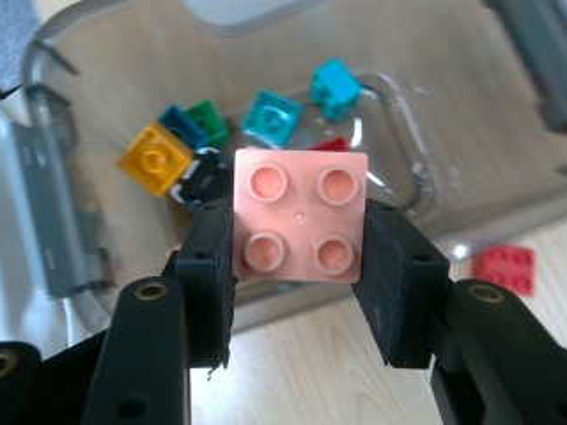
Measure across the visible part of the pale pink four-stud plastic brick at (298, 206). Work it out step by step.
True size ≈ 3.4 cm
Endpoints: (296, 279), (301, 151)
Size in the image = √((301 - 296)² + (279 - 151)²) = 128 px
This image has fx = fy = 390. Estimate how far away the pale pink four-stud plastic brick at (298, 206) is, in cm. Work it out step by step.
Distance from the camera = focal length · true size / size in the image = 390 · 3.4 / 128 = 10.4 cm
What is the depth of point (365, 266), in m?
0.096
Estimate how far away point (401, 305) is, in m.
0.077
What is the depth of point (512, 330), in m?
0.061
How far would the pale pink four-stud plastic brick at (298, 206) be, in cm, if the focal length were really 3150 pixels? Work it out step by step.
Distance from the camera = focal length · true size / size in the image = 3150 · 3.4 / 128 = 83.7 cm
